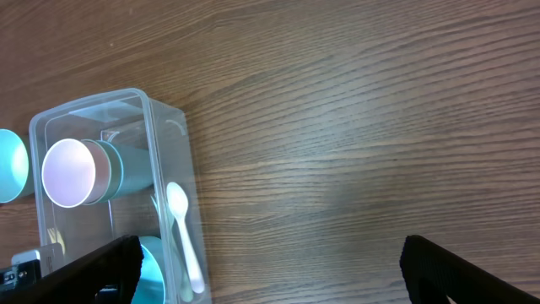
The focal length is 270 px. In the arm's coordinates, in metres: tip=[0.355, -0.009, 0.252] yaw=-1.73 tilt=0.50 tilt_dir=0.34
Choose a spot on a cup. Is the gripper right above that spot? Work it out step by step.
Cup: pixel (76, 170)
Where the gripper would land: (321, 180)
Offset right in the picture ≈ -0.253 m
Offset up in the picture ≈ 0.014 m
Picture right, in the arm's axes = (cos(yaw), sin(yaw)) = (cos(-1.73), sin(-1.73)) = (-0.159, -0.987)
Picture up, in the arm's axes = (-sin(yaw), cos(yaw)) = (0.987, -0.159)
Move = offset right × picture right + offset up × picture up = -0.253 × (-0.159, -0.987) + 0.014 × (0.987, -0.159) = (0.054, 0.247) m
New position = tip + move = (0.355, -0.009) + (0.054, 0.247) = (0.409, 0.238) m
Distance to move = √(0.054² + 0.247²) = 0.253 m
Lined up (within 0.02 m)? 0.253 ≥ 0.02, so no
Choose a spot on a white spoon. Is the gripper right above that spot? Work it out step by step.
White spoon: pixel (177, 198)
Where the gripper would land: (321, 180)
Offset right in the picture ≈ -0.197 m
Offset up in the picture ≈ -0.030 m
Picture right, in the arm's axes = (cos(yaw), sin(yaw)) = (cos(-1.73), sin(-1.73)) = (-0.159, -0.987)
Picture up, in the arm's axes = (-sin(yaw), cos(yaw)) = (0.987, -0.159)
Move = offset right × picture right + offset up × picture up = -0.197 × (-0.159, -0.987) + (-0.030) × (0.987, -0.159) = (0.002, 0.199) m
New position = tip + move = (0.355, -0.009) + (0.002, 0.199) = (0.357, 0.190) m
Distance to move = √(0.002² + 0.199²) = 0.199 m
Lined up (within 0.02 m)? 0.199 ≥ 0.02, so no
